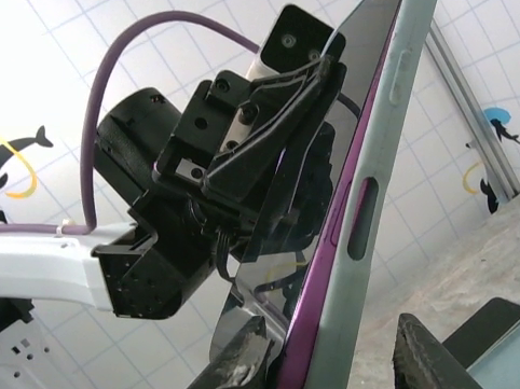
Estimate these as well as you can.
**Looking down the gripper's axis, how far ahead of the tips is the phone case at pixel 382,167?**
2.8 cm

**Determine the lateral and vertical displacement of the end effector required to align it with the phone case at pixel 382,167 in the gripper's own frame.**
Right: 1.2 cm, then up: 2.9 cm

